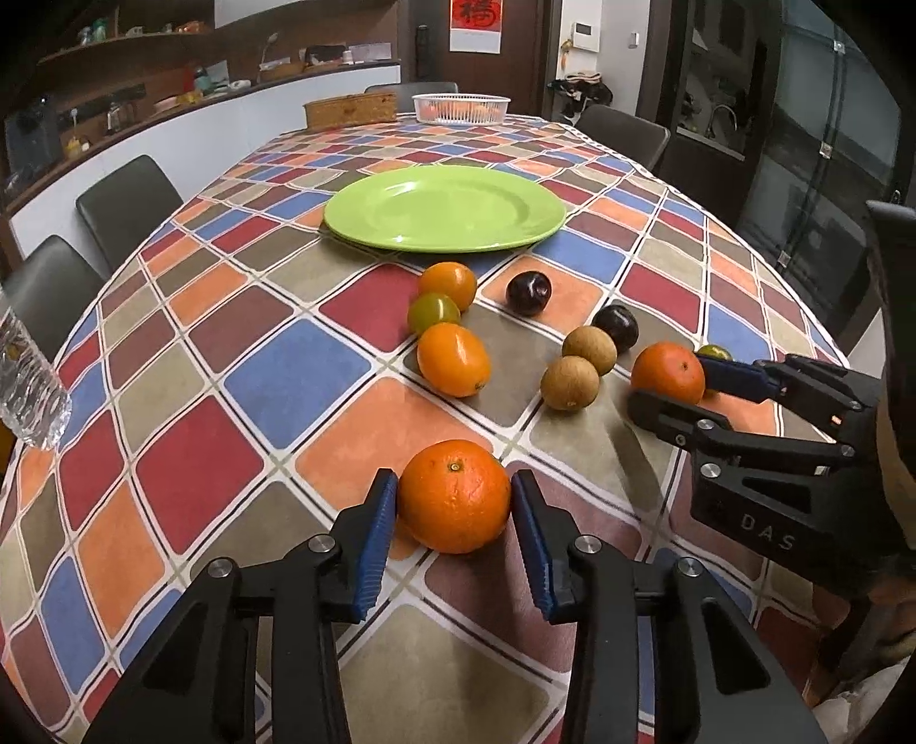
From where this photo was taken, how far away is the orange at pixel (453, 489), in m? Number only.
0.103
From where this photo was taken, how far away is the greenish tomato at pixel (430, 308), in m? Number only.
0.178
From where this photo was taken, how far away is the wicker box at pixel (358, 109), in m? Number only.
0.702
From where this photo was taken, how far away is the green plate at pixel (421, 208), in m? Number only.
0.305
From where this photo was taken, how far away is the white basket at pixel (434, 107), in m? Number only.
0.671
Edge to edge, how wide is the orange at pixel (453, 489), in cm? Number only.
3.7
